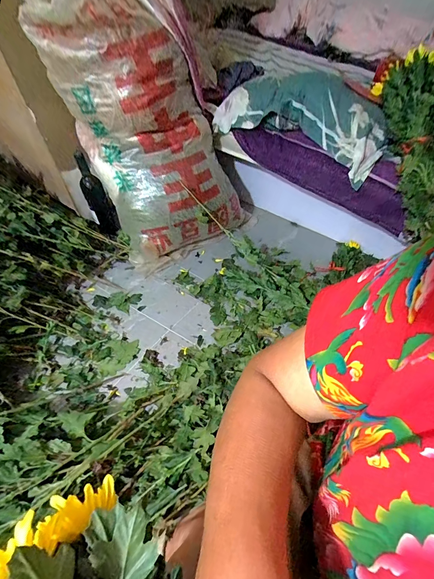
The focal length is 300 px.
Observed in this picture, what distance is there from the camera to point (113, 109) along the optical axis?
87.1cm

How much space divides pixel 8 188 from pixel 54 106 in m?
0.300

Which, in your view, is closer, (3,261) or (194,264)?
(3,261)

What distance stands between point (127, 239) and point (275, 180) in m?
0.574

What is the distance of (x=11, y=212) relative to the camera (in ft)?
3.214

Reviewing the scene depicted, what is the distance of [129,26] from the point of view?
2.609ft

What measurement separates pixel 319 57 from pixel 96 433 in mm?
1502

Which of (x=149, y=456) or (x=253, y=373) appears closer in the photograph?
(x=253, y=373)

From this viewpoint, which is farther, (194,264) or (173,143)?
(194,264)

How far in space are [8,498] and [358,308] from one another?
0.660m

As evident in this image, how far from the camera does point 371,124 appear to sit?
79.3 cm

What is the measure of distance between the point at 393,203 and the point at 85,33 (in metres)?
0.845

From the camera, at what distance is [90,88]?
855 millimetres

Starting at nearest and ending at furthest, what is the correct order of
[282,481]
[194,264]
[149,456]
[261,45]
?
[282,481] < [149,456] < [194,264] < [261,45]

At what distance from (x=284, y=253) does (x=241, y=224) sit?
20.9 centimetres

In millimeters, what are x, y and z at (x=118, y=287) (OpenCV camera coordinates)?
(-318, 8, 1028)

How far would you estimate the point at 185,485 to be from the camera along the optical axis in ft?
1.925

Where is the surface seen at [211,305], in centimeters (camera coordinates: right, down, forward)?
(-1.1, 6.2, 97.6)

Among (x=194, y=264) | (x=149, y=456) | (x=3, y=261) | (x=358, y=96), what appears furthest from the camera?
(x=194, y=264)

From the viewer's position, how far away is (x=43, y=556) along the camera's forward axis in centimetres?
15.7

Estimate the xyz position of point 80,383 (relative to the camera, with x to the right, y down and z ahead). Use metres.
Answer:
(-0.361, 0.260, 0.811)

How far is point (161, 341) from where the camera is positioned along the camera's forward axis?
35.28 inches

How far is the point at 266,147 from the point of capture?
3.158 ft
